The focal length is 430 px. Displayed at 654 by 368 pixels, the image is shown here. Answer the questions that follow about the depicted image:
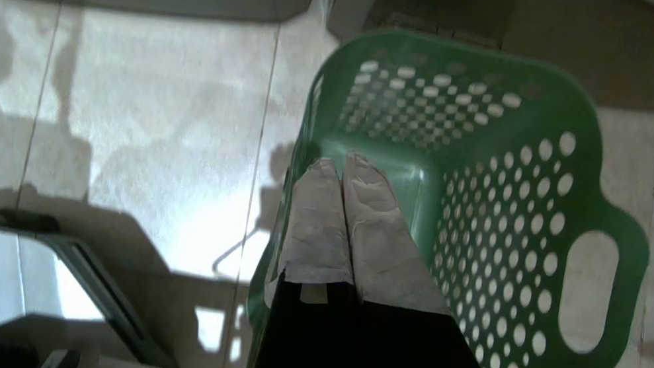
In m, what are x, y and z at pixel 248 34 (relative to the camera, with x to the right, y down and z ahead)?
(-0.128, -0.243, 0.690)

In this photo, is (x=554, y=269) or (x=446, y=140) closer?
(x=554, y=269)

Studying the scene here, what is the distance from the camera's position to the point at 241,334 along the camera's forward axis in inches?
25.37

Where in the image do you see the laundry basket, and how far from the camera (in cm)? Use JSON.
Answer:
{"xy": [474, 224], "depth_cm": 58.1}

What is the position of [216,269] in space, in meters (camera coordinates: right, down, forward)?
(-0.170, 0.130, 0.646)

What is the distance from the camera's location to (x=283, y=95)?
0.69m

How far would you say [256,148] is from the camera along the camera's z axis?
2.221 feet

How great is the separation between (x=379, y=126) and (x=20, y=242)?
453mm

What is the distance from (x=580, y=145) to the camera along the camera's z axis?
0.43 m

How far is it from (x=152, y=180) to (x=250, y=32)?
285 mm

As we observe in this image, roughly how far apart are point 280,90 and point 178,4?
0.645 feet

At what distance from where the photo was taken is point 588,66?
613 mm

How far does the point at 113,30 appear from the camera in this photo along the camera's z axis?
0.66 m

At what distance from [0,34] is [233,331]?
1.907ft

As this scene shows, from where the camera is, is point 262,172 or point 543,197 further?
point 262,172

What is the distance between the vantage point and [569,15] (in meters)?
0.50

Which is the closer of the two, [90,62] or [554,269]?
[554,269]

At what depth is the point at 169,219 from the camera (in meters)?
0.64
